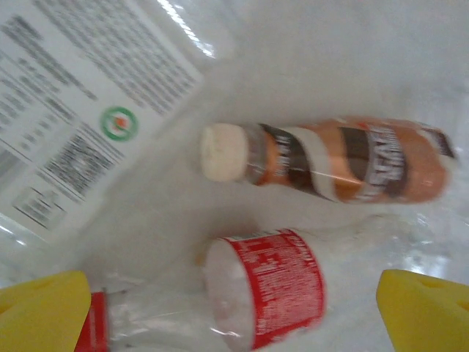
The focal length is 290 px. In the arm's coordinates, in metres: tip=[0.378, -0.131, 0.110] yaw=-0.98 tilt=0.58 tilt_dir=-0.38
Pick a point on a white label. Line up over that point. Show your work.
White label: pixel (93, 77)
Where the gripper would land: (159, 217)
Offset right in the image ≈ -0.031 m
Offset up in the image ≈ 0.077 m
Image right, in the arm's axes = (cos(yaw), sin(yaw)) = (cos(-0.98), sin(-0.98)) = (0.557, -0.830)
Image up, in the arm's axes = (-sin(yaw), cos(yaw)) = (0.830, 0.557)
Move = offset right · image right + offset up · image up = -0.031 · (0.557, -0.830) + 0.077 · (0.830, 0.557) = (0.047, 0.069) m
Target = tip + move = (0.378, -0.131) + (0.047, 0.069) = (0.425, -0.062) m
Distance to move = √(0.047² + 0.069²) = 0.083 m
Already lined up (within 0.02 m)? 0.083 ≥ 0.02, so no
